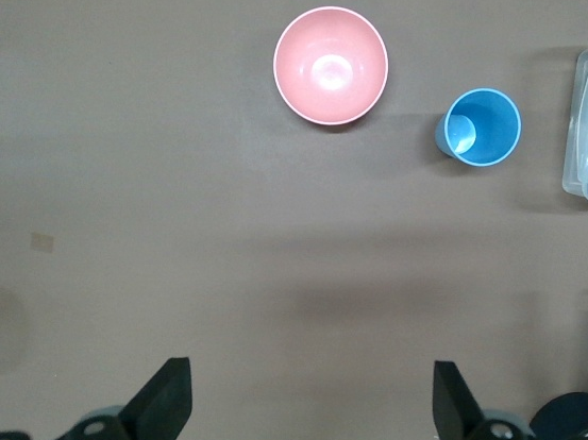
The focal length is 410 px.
Operator: Along the approach direction, how far is the pink bowl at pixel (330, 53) past the fingertips?
A) 20.5 centimetres
B) 71.3 centimetres
C) 38.2 centimetres
Robot: C
Operator: How far should the fingers shift up or down, in the wrist frame, to be in line with the pink bowl?
A) up 22.6 centimetres
B) down 22.6 centimetres
Robot: A
